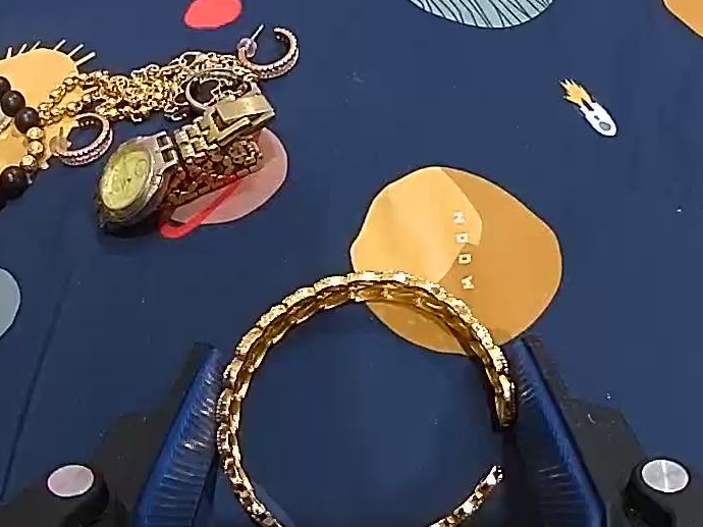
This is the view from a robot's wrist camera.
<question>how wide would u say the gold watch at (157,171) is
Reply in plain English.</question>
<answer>I'd say 17 mm.</answer>
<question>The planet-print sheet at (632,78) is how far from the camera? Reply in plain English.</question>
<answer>Roughly 169 mm.</answer>
